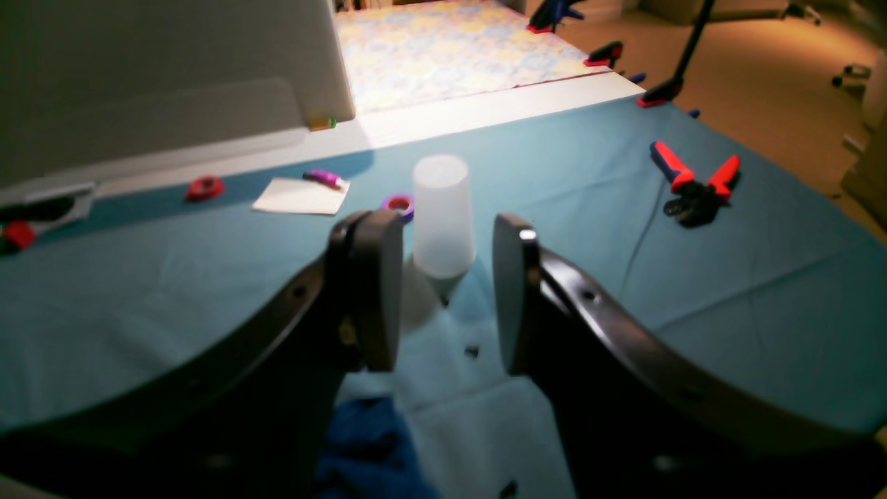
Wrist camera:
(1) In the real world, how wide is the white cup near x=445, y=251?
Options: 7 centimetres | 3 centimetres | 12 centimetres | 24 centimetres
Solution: 7 centimetres
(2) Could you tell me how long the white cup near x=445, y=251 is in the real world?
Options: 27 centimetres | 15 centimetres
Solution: 15 centimetres
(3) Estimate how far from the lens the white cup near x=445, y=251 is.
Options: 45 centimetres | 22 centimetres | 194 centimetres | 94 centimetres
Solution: 45 centimetres
